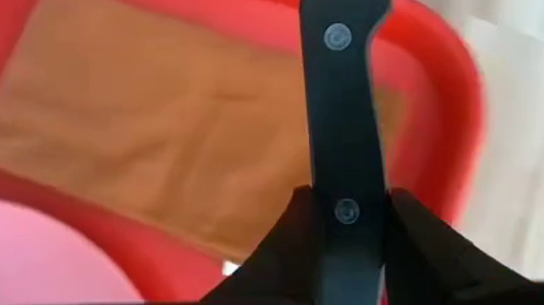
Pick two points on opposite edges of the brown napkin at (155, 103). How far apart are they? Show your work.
Physical span ≈ 11.8 cm
Endpoints: (112, 210), (188, 22)
Span in the image = √((188 - 112)² + (210 - 22)²) = 203 px
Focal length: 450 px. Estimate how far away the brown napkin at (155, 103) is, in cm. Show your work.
Distance from the camera = focal length · physical span / span in the image = 450 · 11.8 / 203 = 26.2 cm
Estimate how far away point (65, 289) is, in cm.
24.2
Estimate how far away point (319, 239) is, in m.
0.08
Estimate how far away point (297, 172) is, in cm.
24.5
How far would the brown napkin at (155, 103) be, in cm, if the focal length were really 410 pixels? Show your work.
Distance from the camera = focal length · physical span / span in the image = 410 · 11.8 / 203 = 23.8 cm
